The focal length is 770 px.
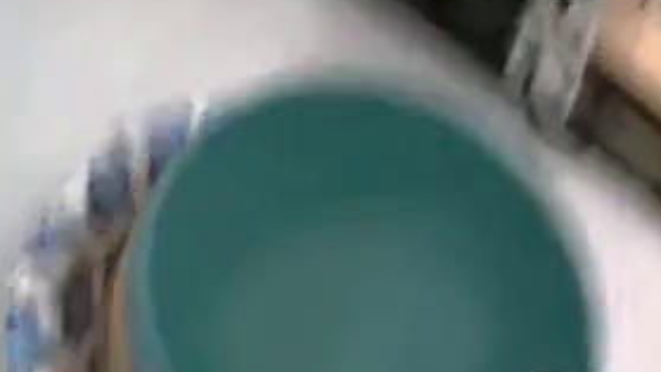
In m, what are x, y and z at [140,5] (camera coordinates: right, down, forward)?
(-0.083, -0.080, 0.384)

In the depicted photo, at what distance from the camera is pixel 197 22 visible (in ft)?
1.297

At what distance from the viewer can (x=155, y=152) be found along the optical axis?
0.306m

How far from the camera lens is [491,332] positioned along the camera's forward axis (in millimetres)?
267

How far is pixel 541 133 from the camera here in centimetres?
47.8

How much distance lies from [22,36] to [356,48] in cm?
16.5

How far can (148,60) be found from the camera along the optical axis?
0.373m

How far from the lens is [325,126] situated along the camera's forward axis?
25.8cm

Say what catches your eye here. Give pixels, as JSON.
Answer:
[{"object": "green bowl", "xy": [344, 335]}]

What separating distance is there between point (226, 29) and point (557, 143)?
21.7 centimetres

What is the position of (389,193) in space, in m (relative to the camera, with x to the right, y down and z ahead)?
(0.021, 0.003, 0.273)

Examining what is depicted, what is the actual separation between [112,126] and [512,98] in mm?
237

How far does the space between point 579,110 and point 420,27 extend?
0.121 m

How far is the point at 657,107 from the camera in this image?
51.9 centimetres

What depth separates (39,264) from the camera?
0.932 feet
